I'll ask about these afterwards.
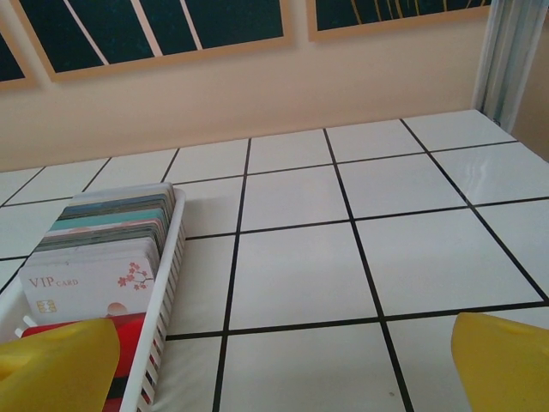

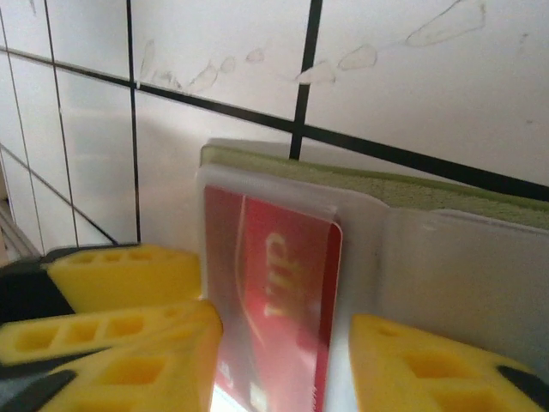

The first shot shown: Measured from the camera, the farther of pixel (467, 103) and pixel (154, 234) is pixel (467, 103).
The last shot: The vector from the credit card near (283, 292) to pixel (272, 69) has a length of 68 mm.
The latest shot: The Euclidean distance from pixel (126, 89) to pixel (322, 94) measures 113 mm.
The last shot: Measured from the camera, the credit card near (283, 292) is 101 mm away.
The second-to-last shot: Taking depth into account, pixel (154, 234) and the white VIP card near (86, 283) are 52 mm apart.
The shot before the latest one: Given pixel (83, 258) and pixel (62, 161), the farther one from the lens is pixel (62, 161).
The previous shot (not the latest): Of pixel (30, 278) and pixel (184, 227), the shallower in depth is pixel (30, 278).
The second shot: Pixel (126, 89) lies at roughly 164 mm from the camera.
